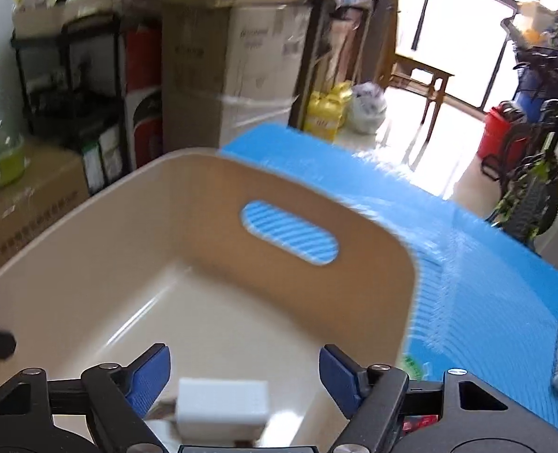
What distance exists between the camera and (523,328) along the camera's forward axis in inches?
13.45

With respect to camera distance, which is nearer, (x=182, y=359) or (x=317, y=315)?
(x=182, y=359)

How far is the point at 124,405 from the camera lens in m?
0.065

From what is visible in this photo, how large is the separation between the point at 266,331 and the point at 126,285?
12.4 centimetres

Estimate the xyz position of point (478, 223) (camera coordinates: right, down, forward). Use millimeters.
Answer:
(309, -13, 480)

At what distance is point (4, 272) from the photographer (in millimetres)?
152

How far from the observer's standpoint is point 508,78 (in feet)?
7.529

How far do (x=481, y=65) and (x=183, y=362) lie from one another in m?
3.193

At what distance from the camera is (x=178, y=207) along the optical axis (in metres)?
0.284

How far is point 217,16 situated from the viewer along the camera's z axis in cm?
75.1

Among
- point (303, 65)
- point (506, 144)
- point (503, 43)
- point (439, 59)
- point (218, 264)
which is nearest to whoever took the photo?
point (218, 264)

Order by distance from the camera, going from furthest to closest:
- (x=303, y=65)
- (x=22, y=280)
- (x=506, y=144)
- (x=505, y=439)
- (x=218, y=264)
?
(x=506, y=144) > (x=303, y=65) > (x=218, y=264) > (x=22, y=280) > (x=505, y=439)

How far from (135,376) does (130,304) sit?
206 mm

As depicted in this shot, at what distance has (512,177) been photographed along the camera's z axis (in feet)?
2.820

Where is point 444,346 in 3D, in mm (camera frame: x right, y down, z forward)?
(168, 114, 307)

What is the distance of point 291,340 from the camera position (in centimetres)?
28.5

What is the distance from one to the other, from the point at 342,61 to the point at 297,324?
5.382 feet

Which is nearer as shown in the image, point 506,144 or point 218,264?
point 218,264

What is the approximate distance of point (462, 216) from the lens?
48.4cm

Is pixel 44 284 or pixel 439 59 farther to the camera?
pixel 439 59

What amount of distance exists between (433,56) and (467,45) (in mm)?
332

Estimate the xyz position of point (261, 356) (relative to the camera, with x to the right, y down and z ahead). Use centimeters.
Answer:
(-1.3, 10.5, 27.0)

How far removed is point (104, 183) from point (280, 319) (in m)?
0.958
